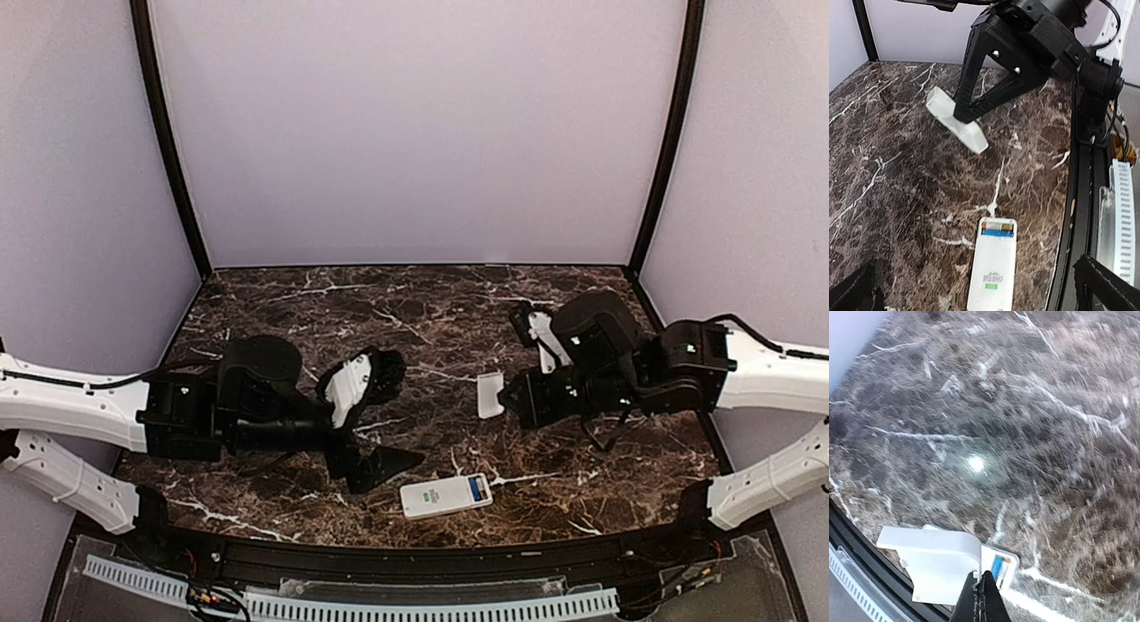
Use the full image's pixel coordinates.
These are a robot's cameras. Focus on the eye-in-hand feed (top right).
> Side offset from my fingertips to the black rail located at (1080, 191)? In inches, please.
right 6.8
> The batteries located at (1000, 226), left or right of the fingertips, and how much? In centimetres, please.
right 3.3
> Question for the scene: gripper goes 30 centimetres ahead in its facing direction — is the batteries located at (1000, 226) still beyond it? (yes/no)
no
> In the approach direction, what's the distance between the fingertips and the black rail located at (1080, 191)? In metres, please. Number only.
0.231
